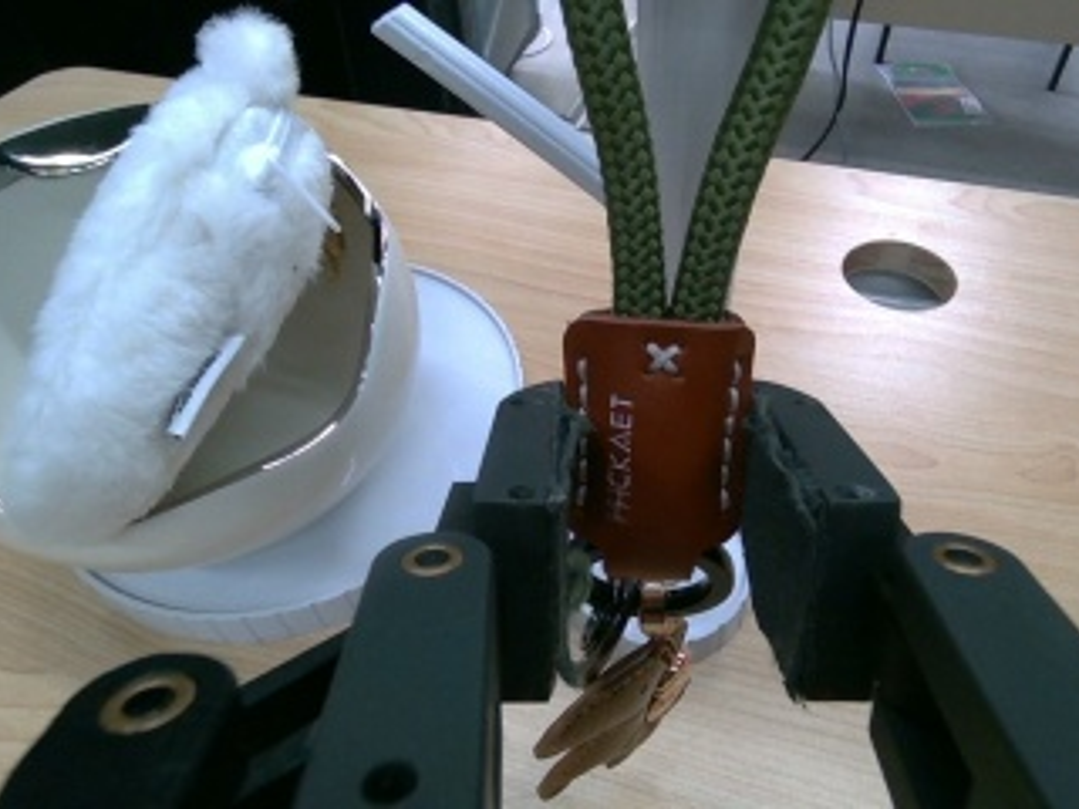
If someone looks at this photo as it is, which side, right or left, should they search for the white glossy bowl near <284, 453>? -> left
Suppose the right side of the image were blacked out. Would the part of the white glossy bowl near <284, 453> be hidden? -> no
